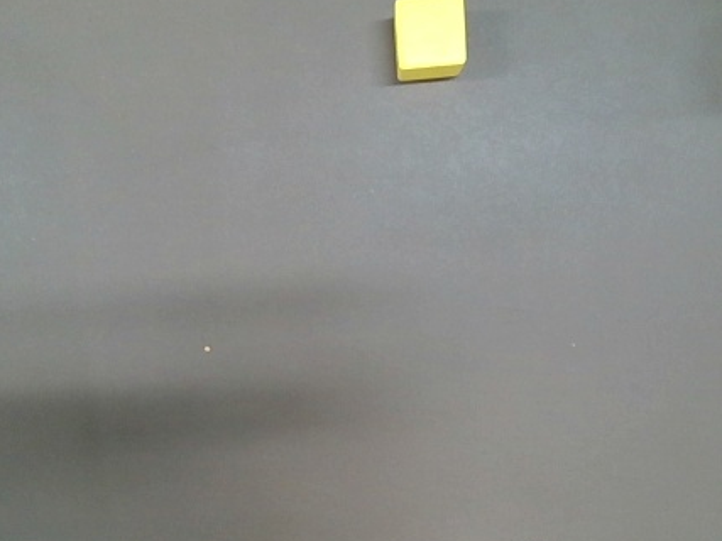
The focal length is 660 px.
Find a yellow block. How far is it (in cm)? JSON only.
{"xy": [432, 22], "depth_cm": 46.7}
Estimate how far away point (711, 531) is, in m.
0.575
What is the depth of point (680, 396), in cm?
55.4
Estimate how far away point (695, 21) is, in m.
0.500
